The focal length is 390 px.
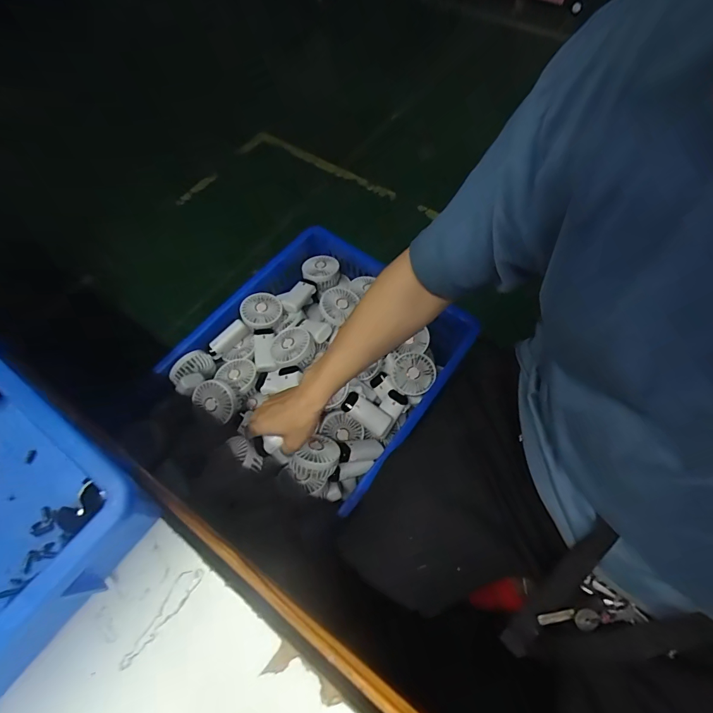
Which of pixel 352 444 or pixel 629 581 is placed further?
pixel 352 444

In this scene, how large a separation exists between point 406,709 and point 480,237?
359mm

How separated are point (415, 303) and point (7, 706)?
18.16 inches

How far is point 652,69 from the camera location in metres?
0.186

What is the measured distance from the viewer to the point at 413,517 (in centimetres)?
46.1

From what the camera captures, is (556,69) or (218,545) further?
(218,545)

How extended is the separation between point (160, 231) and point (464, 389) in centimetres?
121.9

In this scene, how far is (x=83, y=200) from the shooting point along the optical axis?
3.620 feet

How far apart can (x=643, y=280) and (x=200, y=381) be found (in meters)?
0.713

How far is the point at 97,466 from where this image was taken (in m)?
0.238

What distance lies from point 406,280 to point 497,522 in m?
0.294

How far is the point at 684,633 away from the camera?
0.333 m

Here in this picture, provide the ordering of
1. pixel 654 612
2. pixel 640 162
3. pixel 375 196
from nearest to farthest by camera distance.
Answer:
pixel 640 162 → pixel 654 612 → pixel 375 196

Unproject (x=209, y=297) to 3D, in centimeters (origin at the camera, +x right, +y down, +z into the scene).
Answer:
(-60.1, -24.2, 157.5)

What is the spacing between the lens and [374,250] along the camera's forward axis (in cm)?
174.7

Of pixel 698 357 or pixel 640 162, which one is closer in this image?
pixel 640 162

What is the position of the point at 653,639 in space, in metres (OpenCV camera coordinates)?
(0.264, 0.251, 0.342)

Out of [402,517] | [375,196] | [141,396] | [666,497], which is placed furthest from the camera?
[375,196]

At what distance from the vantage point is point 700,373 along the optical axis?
23.1cm

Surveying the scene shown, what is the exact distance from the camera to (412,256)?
0.432 metres

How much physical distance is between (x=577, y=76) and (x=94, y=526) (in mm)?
378

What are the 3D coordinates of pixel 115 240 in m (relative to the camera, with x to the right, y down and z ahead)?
(-0.782, -0.377, 1.252)

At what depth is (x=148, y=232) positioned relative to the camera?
1.343 metres
